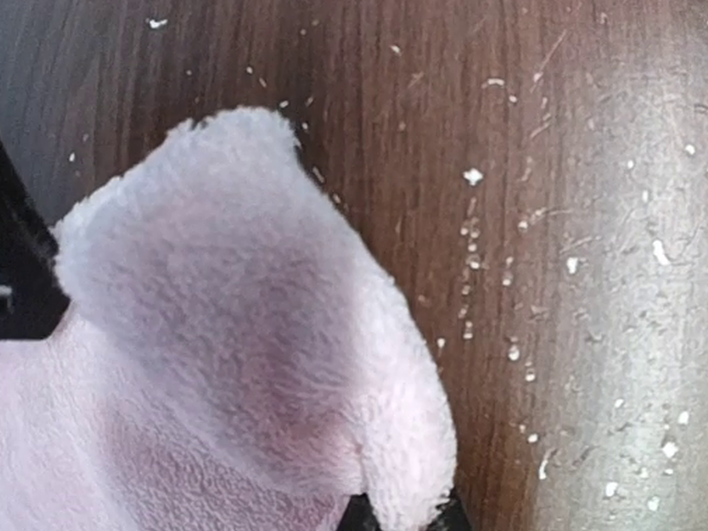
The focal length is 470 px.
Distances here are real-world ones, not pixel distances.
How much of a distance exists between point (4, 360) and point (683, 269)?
7.95 inches

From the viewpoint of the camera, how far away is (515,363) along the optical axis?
0.320 feet

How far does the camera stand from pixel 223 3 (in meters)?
0.115

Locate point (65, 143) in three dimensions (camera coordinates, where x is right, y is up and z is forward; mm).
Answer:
(-94, 38, 131)

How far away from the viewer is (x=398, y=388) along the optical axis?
88 millimetres

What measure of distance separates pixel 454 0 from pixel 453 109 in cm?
2.9

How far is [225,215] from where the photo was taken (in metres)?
0.104

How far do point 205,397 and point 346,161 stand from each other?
0.213 feet

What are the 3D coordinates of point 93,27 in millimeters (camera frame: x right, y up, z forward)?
(-89, 78, 128)

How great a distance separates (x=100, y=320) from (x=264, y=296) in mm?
50

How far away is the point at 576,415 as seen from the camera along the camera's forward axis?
0.309 feet

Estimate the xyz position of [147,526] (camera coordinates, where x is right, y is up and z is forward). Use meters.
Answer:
(-0.061, -0.075, 0.114)

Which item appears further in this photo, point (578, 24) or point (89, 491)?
point (89, 491)

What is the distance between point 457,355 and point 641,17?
0.304ft

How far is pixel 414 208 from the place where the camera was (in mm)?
103

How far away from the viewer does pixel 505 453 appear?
9.8 cm

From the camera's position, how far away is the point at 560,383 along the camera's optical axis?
0.095 meters

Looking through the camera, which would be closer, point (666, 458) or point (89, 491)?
point (666, 458)

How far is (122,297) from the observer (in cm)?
11.1

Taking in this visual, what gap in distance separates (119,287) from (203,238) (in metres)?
0.028
